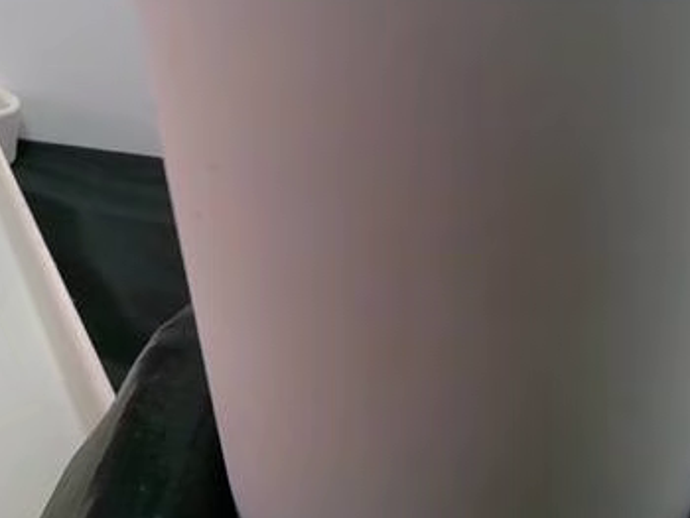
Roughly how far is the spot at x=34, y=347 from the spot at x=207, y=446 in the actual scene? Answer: 275 millimetres
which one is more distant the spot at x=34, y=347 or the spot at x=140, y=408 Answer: the spot at x=34, y=347
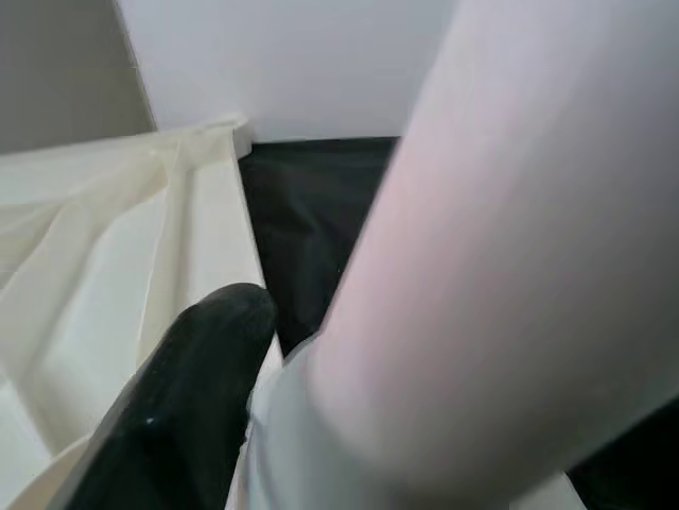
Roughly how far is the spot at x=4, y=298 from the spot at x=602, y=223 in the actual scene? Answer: 291 millimetres
